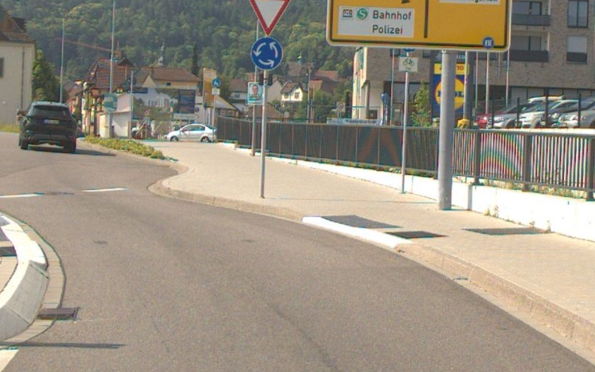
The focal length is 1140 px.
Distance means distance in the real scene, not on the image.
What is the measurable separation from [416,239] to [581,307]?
18.4 ft

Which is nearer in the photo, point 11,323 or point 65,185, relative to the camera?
point 11,323

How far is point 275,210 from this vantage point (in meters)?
19.2

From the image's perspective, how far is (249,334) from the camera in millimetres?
8373

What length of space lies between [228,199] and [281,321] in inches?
476

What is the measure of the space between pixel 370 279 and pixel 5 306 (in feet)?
12.4

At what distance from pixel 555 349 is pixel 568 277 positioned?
2.66 meters

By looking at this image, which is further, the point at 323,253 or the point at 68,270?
the point at 323,253

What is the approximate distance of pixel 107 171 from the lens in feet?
97.6

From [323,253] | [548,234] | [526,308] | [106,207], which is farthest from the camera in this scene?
[106,207]

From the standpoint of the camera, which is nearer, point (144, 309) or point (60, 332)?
point (60, 332)

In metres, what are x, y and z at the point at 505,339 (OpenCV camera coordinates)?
(1.50, 1.05, 8.21)

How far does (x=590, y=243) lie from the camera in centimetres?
1368

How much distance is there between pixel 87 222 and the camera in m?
16.7

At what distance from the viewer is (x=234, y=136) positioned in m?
52.9

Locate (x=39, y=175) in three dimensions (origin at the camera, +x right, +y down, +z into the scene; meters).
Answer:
(-6.10, -0.25, 27.08)

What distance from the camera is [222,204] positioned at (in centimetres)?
2078

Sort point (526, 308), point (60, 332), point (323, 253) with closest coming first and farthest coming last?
point (60, 332)
point (526, 308)
point (323, 253)

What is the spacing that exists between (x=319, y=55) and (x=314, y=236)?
4.93 metres

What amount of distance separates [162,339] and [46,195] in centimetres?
1388

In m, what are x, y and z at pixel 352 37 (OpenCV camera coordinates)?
(0.93, -2.42, 19.30)

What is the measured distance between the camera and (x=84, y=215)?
58.0ft

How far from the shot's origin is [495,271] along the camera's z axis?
1079 centimetres
